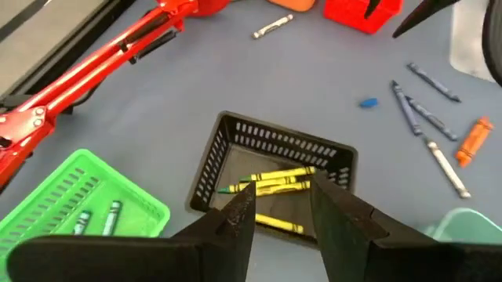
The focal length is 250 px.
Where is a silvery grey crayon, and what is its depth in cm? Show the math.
Position in the image: (396, 88)
Endpoints: (392, 80), (419, 135)
Size in pixels = sqrt((419 - 392)^2 + (135 - 80)^2) = 61 px
Actual size ≈ 9.0 cm
Distance from the camera = focal length * actual size / size in pixels = 250 * 9.0 / 61 = 36.9 cm
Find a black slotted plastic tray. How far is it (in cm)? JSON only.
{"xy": [253, 146], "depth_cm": 31.1}
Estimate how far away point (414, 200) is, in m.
0.314
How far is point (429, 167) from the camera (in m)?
0.334
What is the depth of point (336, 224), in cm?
7.6
